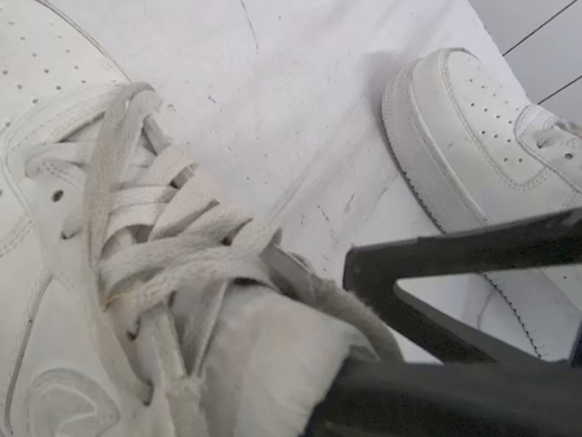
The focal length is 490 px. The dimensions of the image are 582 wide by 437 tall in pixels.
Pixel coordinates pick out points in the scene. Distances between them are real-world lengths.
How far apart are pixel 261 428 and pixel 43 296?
0.234 feet

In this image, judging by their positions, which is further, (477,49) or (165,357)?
(477,49)

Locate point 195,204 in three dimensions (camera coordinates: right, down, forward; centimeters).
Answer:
(-2.5, -0.3, 12.8)

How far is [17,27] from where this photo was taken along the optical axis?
0.165m

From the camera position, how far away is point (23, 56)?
0.159m

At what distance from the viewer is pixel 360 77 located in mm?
363

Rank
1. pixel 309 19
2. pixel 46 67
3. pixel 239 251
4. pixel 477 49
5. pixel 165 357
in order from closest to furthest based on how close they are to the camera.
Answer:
pixel 165 357 < pixel 239 251 < pixel 46 67 < pixel 309 19 < pixel 477 49

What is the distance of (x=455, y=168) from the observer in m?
0.330

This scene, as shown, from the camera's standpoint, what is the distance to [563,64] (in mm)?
554

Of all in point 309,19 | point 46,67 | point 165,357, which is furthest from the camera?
point 309,19

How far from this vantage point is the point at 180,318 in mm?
105

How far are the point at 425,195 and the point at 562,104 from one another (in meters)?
0.293

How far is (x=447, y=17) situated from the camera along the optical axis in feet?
1.549

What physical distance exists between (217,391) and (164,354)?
0.044ft

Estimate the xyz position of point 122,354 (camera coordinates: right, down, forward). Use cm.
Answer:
(-3.6, 2.7, 10.0)

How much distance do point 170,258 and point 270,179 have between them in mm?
168

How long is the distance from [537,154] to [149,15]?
0.746ft

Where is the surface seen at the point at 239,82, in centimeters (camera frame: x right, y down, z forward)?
(-3.2, -7.4, 29.1)

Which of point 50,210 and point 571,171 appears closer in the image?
point 50,210

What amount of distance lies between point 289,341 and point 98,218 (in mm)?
54

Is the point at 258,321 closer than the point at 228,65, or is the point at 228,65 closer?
the point at 258,321

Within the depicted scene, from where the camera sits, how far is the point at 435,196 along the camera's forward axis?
1.122 ft

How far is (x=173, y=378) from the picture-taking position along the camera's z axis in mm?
92
